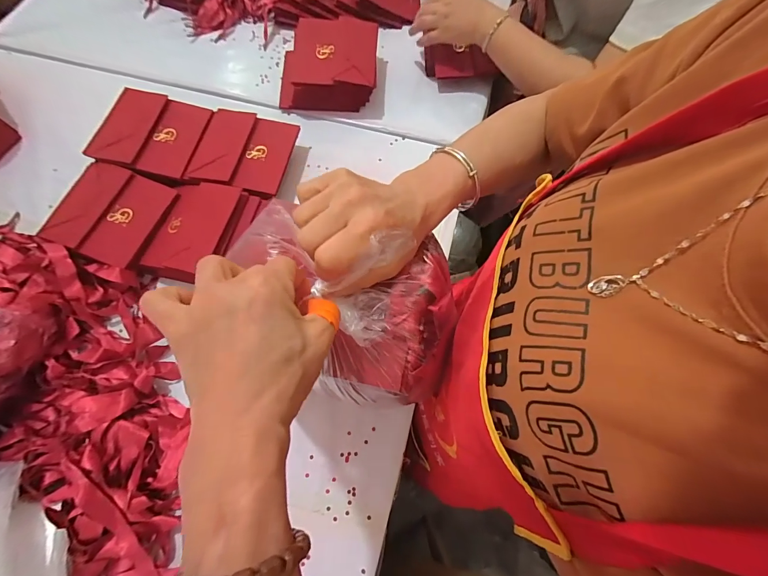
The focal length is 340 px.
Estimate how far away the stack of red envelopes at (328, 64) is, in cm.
60.5
